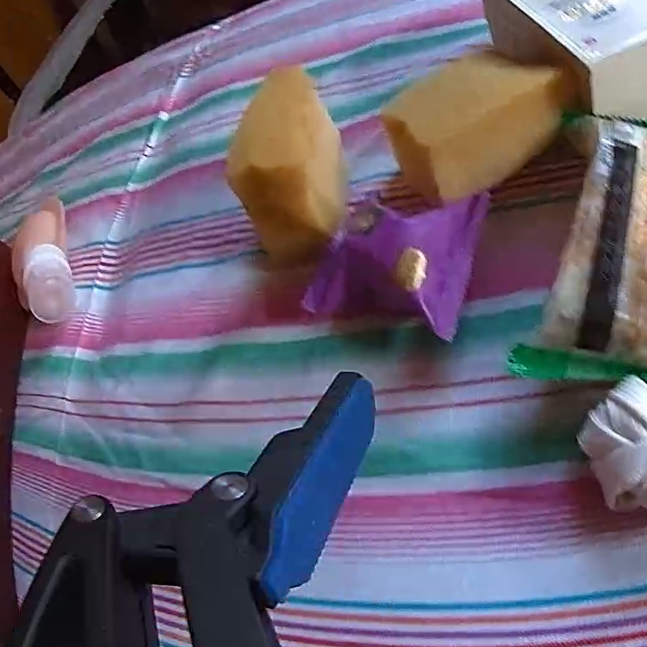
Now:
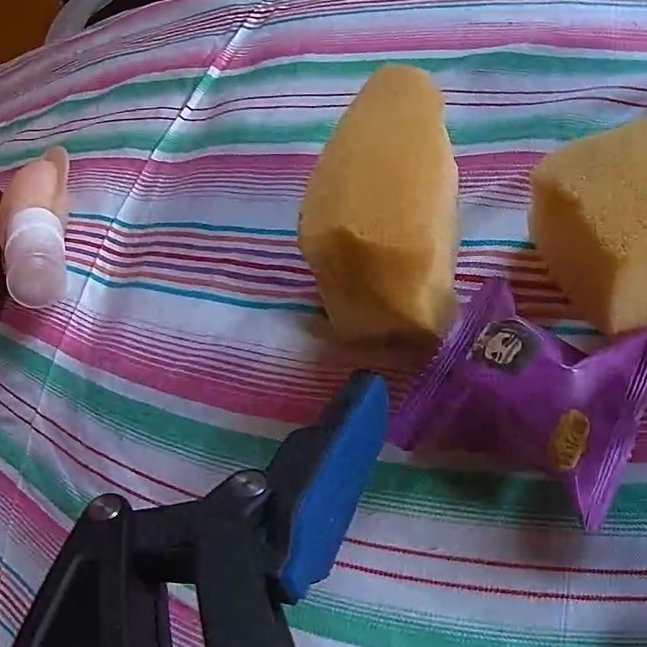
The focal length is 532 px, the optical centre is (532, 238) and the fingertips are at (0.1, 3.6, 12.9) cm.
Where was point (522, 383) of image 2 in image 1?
[374, 238]
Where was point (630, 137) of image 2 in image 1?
[443, 74]
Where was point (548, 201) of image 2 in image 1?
[393, 132]
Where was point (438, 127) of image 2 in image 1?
[310, 99]
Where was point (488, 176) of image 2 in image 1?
[366, 133]
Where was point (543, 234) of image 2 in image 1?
[400, 159]
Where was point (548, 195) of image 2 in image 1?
[392, 128]
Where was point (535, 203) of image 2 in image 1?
[390, 139]
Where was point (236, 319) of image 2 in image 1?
[205, 275]
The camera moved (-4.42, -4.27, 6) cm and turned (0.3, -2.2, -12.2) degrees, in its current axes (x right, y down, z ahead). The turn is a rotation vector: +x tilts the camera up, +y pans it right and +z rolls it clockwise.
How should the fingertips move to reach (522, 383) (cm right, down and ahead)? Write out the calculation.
In image 1: (374, 238)
Lens distortion: small
Corrected for the turn = (374, 238) rotated by (-0.3, 2.2, 12.2) degrees = (399, 210)
Shift in y = 210 − 383 = -173 px
Pixels from centre = 210 − 238 = -28 px
Depth = (focal length × move down − pixels from centre × move ahead) / shift = (532 × (-4.27) − (-28) × 6) / (-173) = (-2271.64 − (-168)) / (-173) = -2103.64 / (-173) = 12.2 cm
Right of the camera = (x − centre x) × depth / focal length = (522 − 532) × 12.2 / 532 = -0.2 cm
Down from the camera = (y − centre y) × depth / focal length = (383 − 238) × 12.2 / 532 = 3.3 cm
From the fingertips = (right, down, depth) − fingertips = (-0.2, 3.3, 12.2) − (0.1, 3.6, 12.9) = (-0.3, -0.3, -0.7) cm
Is that point where the fingertips would close? yes
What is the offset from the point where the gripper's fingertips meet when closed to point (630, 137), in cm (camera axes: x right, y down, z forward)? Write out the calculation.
In image 1: (443, 74)
Lens distortion: small
Corrected for the turn = (443, 74) rotated by (-0.3, 2.2, 12.2) degrees = (500, 65)
Shift in x = 500 − 630 = -130 px
Pixels from centre = 500 − 532 = -32 px
Depth = (focal length × move right − pixels from centre × move ahead) / shift = (532 × (-4.42) − (-32) × 6) / (-130) = (-2351.44 − (-192)) / (-130) = -2159.44 / (-130) = 16.6 cm
Right of the camera = (x − centre x) × depth / focal length = (630 − 532) × 16.6 / 532 = 3.1 cm
Down from the camera = (y − centre y) × depth / focal length = (137 − 238) × 16.6 / 532 = -3.2 cm
From the fingertips = (right, down, depth) − fingertips = (3.1, -3.2, 16.6) − (0.1, 3.6, 12.9) = (3.0, -6.8, 3.7) cm
Is that point where the fingertips would close? no
